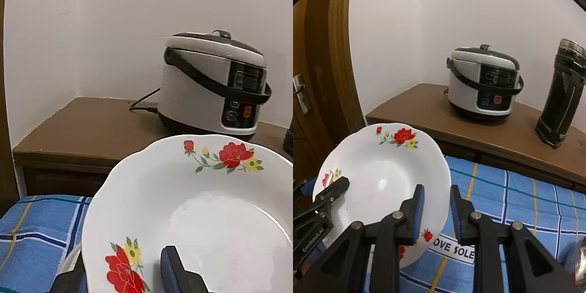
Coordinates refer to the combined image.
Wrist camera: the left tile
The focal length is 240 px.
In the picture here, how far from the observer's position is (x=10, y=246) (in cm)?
23.3

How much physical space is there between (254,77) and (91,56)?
0.47 metres

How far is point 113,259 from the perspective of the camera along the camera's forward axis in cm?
9.8

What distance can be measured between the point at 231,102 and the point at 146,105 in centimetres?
30.6

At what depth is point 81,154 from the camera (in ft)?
1.16

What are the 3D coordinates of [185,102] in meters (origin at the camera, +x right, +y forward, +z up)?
(0.069, 0.415, 0.078)

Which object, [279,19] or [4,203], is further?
[279,19]

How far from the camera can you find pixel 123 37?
0.65 meters

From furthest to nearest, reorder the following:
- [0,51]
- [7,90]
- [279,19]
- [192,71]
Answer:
[279,19] → [192,71] → [7,90] → [0,51]

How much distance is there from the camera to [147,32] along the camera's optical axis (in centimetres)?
64.9

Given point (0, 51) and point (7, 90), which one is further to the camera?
point (7, 90)

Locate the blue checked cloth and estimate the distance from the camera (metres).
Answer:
[31,234], 0.241 metres

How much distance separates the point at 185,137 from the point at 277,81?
0.70 meters

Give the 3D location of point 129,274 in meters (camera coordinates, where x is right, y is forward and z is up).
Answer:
(-0.007, 0.098, -0.058)

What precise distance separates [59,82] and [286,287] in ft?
1.87

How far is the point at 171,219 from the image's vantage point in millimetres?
142

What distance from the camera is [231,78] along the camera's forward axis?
14.68 inches

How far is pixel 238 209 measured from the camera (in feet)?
0.51
